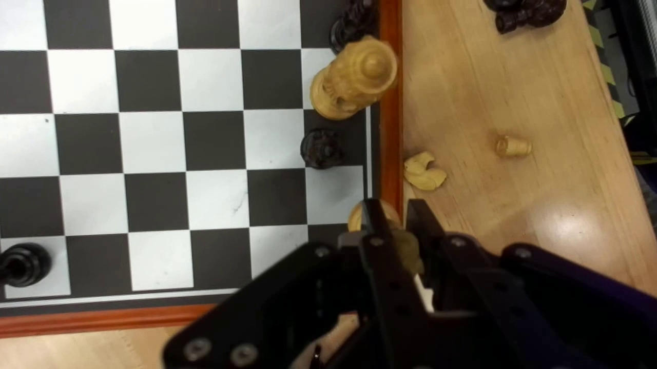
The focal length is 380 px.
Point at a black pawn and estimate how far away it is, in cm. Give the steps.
Pixel: (322, 154)
Endpoints: (315, 129), (326, 168)
Apparent span = √((326 − 315)² + (168 − 129)²) = 41 px
Real span ≈ 2.2 cm
Depth = focal length × real span / apparent span = 380 × 2.2 / 41 = 20.4 cm
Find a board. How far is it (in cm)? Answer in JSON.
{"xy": [160, 187], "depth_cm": 25.0}
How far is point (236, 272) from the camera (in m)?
0.261
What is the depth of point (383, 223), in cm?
14.1
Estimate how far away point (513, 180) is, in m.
0.296
